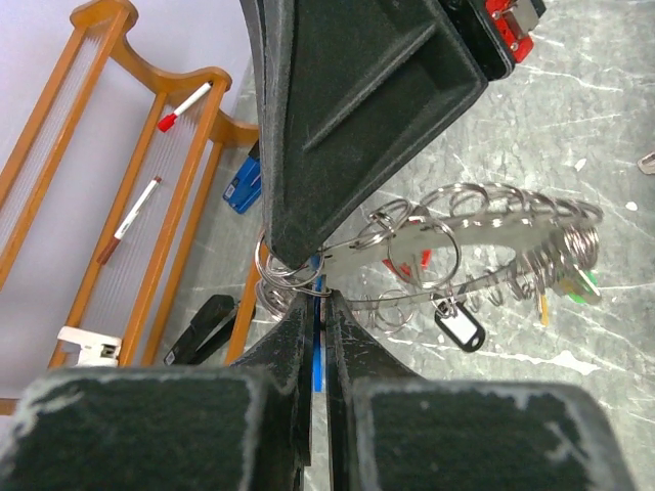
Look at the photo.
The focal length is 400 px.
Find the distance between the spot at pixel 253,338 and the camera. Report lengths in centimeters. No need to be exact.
It's 58 cm away.

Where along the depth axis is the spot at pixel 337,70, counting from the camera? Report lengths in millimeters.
112 mm.

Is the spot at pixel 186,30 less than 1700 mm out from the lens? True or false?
true

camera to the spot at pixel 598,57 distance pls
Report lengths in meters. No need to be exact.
It's 0.49 m away.

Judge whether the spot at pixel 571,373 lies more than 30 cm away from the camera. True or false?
true

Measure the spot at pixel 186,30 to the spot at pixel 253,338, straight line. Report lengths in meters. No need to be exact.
My estimate is 0.56 m.

